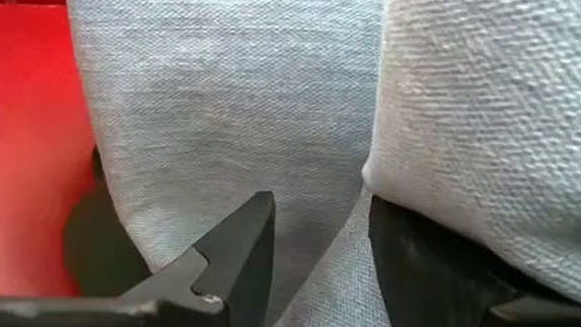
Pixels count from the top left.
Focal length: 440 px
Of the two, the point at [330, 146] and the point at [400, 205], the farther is the point at [330, 146].
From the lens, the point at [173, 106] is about 0.126 metres away.
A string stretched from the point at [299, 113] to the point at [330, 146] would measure 0.013 metres.
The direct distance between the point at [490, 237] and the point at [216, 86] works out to 0.083 metres.
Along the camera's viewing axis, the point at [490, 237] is 0.069 metres out.
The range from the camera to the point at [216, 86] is 0.125 metres.
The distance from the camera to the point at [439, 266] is 0.072 metres.
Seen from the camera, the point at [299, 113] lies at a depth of 0.125 metres.
